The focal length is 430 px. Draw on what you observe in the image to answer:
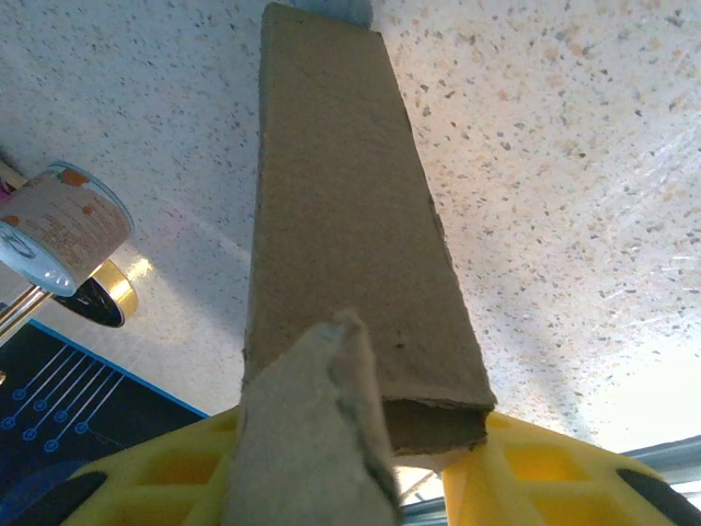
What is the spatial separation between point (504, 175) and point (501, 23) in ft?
0.194

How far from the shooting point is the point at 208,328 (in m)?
0.415

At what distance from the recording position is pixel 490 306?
0.239 meters

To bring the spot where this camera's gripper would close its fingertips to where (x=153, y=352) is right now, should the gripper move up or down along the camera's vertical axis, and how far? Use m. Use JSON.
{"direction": "down", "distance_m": 0.073}

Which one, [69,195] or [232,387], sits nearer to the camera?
[69,195]

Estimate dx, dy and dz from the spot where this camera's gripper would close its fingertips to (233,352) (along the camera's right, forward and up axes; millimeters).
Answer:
(-121, 340, -51)

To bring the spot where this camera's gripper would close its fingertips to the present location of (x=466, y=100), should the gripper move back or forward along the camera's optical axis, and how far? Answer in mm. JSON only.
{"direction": "forward", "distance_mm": 69}

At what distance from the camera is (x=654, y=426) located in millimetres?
258

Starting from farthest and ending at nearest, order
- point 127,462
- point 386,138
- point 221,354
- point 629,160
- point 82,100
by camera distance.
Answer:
point 221,354, point 82,100, point 629,160, point 386,138, point 127,462

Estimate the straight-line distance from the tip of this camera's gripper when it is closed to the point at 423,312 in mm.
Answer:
32

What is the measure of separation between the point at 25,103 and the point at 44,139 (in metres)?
0.028

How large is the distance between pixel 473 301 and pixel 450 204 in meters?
0.068

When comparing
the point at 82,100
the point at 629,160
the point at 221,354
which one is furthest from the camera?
the point at 221,354

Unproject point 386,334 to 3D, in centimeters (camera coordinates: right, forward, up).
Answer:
(0.6, 7.4, -1.2)

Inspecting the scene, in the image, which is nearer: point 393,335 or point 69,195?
point 393,335

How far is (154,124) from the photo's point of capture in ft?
0.783

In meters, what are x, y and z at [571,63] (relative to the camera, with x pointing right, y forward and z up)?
(0.072, 0.140, 0.067)

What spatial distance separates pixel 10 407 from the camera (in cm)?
65.2

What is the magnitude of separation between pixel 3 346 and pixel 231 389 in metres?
0.452

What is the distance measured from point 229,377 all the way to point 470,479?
1.519ft

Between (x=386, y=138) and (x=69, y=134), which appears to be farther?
(x=69, y=134)

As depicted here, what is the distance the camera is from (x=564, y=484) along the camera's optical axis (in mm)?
59

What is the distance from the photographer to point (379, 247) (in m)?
0.087

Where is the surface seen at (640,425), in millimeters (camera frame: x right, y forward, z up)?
(179, 263, -98)

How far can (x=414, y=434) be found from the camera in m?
0.069

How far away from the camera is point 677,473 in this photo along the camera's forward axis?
27.5 centimetres

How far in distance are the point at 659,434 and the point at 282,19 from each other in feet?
1.007
